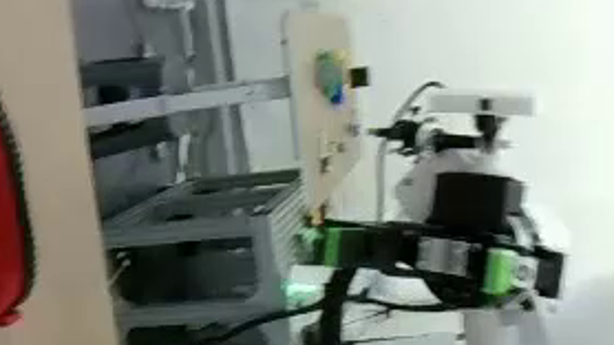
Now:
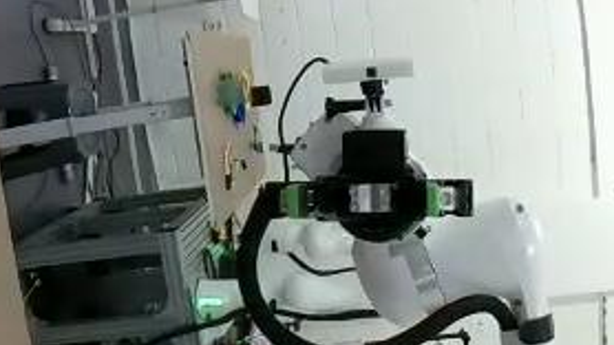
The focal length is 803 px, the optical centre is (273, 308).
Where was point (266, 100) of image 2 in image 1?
[364, 82]
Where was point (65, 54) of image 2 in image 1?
[159, 30]
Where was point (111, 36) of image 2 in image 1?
[207, 12]
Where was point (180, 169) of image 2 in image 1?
[274, 149]
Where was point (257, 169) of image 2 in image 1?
[354, 152]
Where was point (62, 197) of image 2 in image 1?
[154, 176]
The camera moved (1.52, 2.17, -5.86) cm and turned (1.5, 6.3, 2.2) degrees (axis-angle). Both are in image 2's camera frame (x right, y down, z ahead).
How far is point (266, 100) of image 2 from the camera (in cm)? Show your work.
Match in image 1: (364, 82)
Lens distortion: too large to triangulate
Estimated depth ~ 319.8 cm
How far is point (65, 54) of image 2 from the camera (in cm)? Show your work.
Match in image 1: (159, 30)
Lens distortion: too large to triangulate
Estimated depth ~ 356.0 cm
